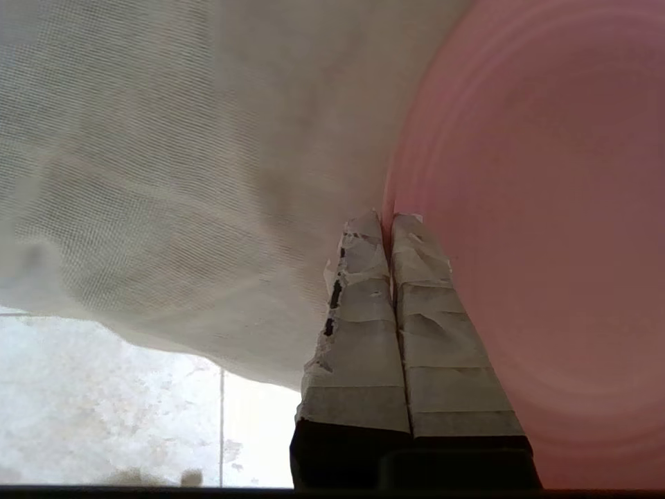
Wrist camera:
Query: How far from the camera would you say the plate @ 597,243 is? Answer in meters. Roughly is fine. Just the number.
Result: 0.17
Query: Depth of pixel 553,300 from the viewer? Answer in meters. Roughly is fine. Just the number.
Result: 0.17
Query: How far is pixel 149,166 from where the picture was taken? Answer in meters. Roughly is fine. Just the number.
Result: 0.13
Query: Please report the distance between the lens and pixel 158,396. Answer in meters. Roughly is fine. Just the number.
Result: 0.58
